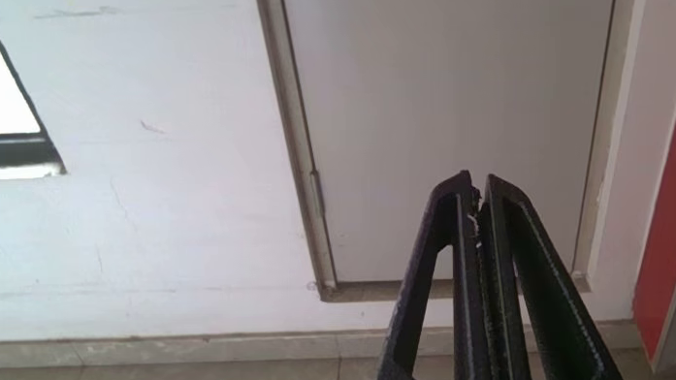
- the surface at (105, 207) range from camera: 1269 mm
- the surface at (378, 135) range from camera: 1125 mm
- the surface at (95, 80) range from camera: 1095 mm
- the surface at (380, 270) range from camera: 1339 mm
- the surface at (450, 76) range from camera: 1039 mm
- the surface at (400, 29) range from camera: 1000 mm
